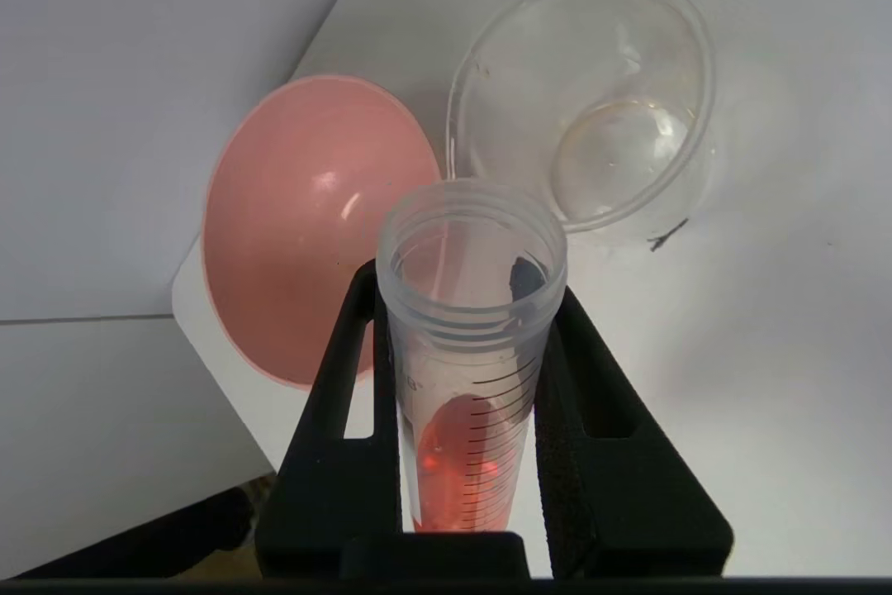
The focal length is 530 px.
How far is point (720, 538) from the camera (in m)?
0.063
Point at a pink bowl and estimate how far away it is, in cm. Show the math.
Position in the image: (328, 154)
Opposite edges: (226, 332), (379, 88)
Span in pixels = sqrt((379 - 226)**2 + (332 - 88)**2) = 288 px
Physical span ~ 14.8 cm
Depth = focal length * physical span / span in pixels = 530 * 14.8 / 288 = 27.2 cm
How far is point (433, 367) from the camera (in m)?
0.102
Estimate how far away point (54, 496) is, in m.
0.512
